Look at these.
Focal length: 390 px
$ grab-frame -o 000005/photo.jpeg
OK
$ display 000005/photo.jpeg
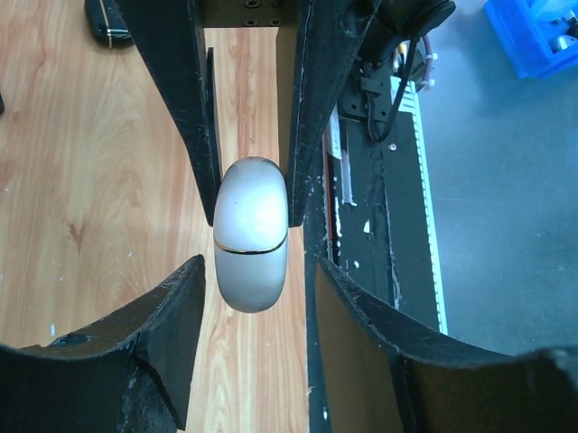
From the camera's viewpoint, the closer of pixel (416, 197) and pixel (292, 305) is pixel (292, 305).
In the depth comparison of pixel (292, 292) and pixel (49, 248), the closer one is pixel (49, 248).
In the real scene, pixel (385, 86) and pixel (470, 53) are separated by 19cm, point to point.
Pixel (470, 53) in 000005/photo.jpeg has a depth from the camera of 58cm.
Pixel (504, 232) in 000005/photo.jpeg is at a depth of 51cm.
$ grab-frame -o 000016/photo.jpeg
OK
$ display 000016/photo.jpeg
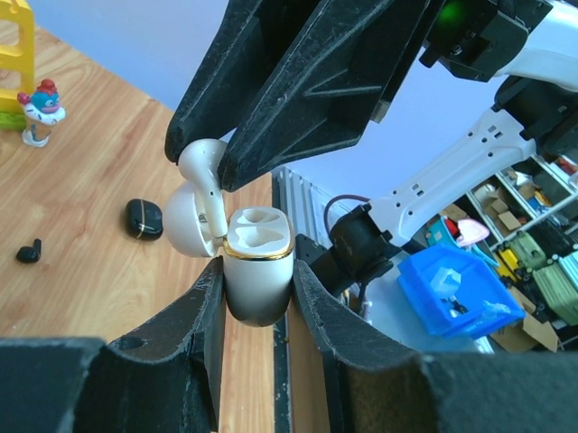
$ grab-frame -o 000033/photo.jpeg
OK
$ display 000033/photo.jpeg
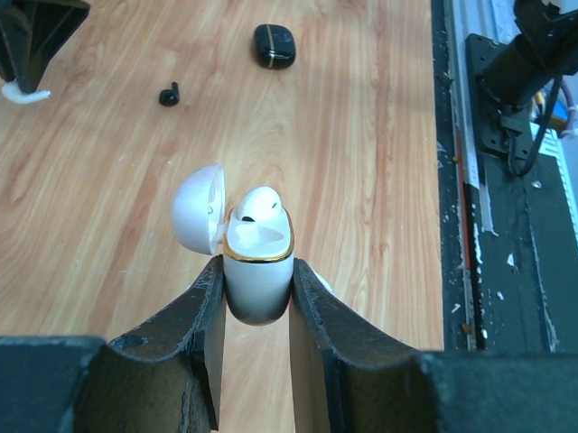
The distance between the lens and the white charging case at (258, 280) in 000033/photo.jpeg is 11cm.
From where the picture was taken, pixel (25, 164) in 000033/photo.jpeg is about 29cm away.
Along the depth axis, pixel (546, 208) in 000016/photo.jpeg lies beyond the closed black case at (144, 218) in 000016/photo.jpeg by 376cm.
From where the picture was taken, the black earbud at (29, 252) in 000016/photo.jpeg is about 33cm away.
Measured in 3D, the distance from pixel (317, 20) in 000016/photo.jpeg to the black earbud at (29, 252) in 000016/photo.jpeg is 33cm.
